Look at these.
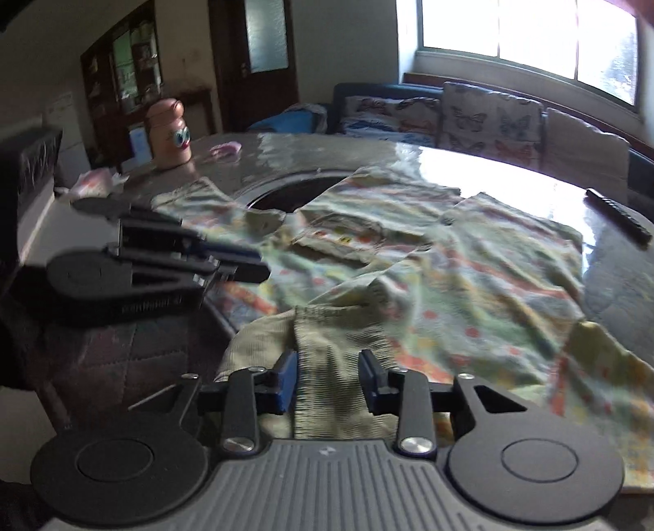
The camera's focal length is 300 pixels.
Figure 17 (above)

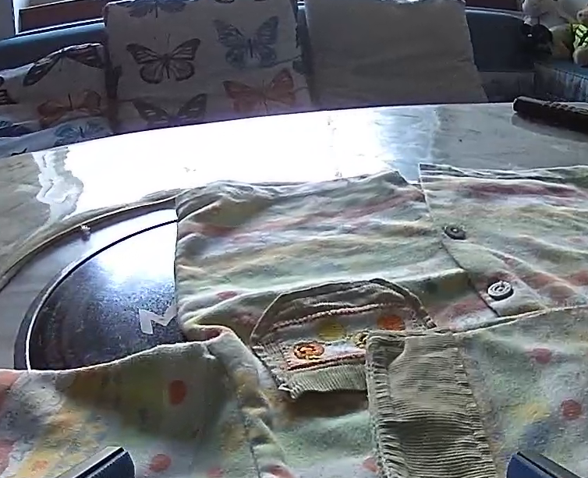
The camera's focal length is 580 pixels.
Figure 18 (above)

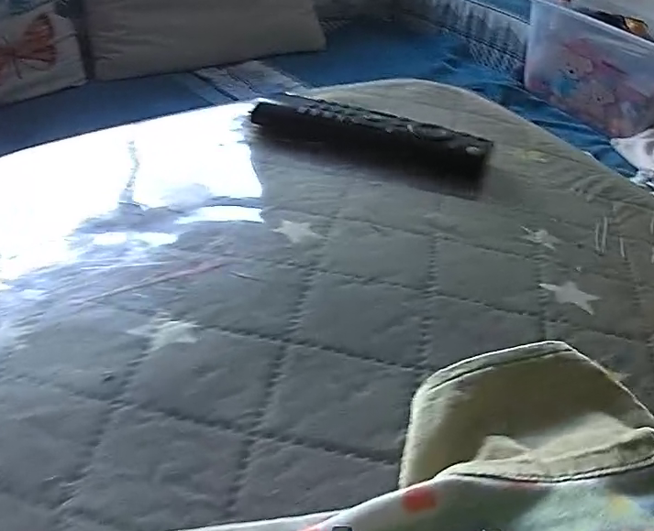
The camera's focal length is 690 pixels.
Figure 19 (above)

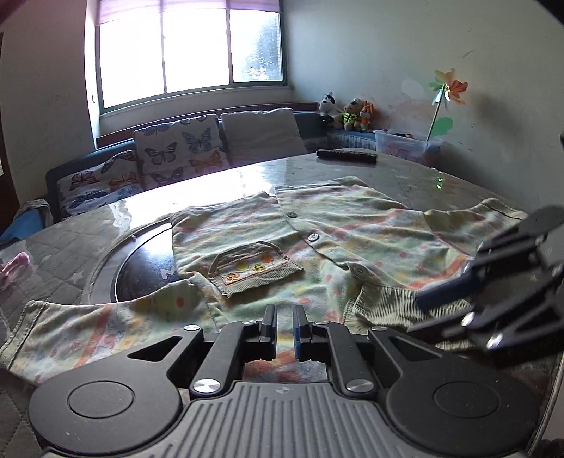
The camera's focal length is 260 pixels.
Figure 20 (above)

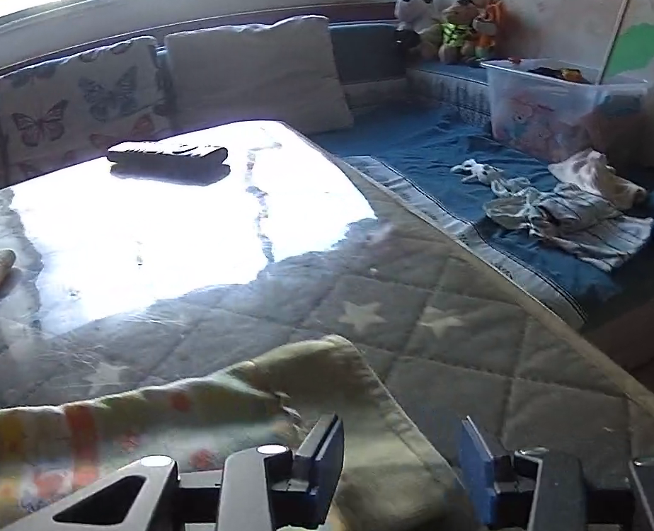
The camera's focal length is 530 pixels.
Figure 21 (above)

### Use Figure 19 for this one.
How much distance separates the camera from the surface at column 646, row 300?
336 mm

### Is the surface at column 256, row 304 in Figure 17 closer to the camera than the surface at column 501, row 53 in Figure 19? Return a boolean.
true

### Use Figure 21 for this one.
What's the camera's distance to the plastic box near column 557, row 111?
1231 mm

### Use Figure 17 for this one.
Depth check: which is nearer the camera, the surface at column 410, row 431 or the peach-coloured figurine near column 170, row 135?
the surface at column 410, row 431

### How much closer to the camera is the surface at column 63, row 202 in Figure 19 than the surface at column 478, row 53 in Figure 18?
1674 mm

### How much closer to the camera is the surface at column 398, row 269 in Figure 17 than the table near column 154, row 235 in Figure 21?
132 mm

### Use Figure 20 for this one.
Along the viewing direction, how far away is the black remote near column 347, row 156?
653 mm

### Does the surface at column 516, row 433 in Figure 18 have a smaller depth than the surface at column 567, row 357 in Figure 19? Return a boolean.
true

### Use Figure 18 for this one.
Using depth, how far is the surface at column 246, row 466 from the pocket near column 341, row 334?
92 mm

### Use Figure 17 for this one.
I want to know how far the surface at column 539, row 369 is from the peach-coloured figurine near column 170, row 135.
703 mm

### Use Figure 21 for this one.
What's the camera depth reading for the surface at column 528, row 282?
857 mm

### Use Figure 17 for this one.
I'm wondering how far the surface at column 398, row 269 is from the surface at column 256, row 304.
115 mm

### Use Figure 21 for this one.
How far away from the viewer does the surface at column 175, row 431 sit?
198 mm

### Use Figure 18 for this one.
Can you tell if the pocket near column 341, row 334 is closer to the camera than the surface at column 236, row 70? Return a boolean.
true

